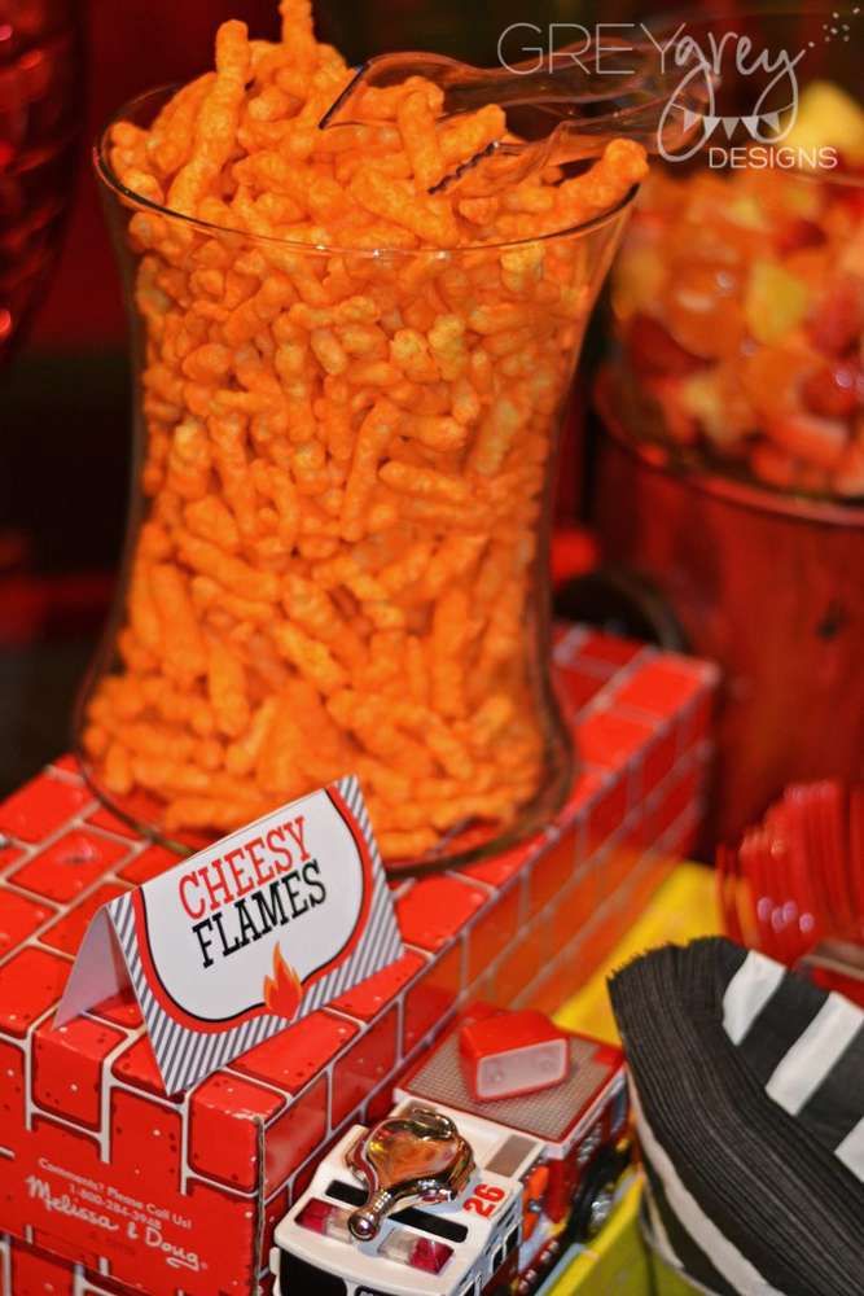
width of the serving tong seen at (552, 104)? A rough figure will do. 0.03 meters.
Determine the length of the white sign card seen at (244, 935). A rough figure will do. 0.11 meters.
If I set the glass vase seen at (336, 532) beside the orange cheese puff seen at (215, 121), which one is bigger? The glass vase.
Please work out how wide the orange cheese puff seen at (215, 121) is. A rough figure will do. 0.01 meters.
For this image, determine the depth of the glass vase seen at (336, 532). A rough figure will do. 0.89 meters.
